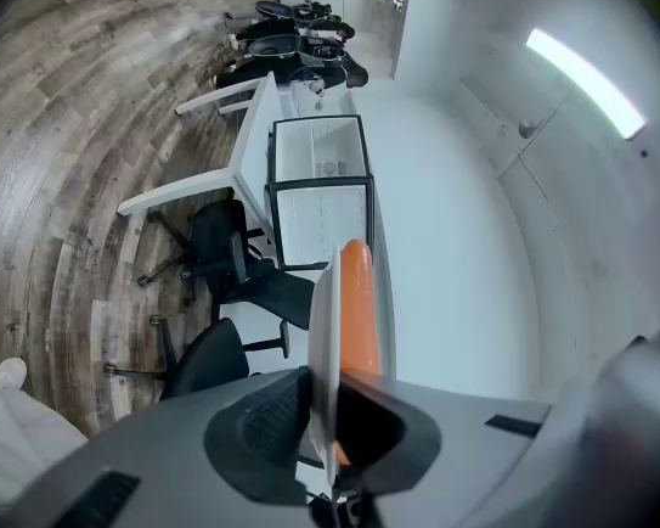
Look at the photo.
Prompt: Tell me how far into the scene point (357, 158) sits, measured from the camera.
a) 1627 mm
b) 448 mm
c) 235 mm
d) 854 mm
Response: d) 854 mm

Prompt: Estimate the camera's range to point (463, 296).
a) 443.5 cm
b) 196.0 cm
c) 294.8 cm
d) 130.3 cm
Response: d) 130.3 cm

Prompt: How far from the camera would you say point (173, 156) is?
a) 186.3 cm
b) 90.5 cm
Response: b) 90.5 cm

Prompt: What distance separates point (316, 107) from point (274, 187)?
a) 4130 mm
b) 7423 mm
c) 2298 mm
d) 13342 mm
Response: c) 2298 mm

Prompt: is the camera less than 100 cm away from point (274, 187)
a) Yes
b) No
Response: a) Yes

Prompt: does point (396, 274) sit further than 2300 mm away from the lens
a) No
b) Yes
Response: a) No

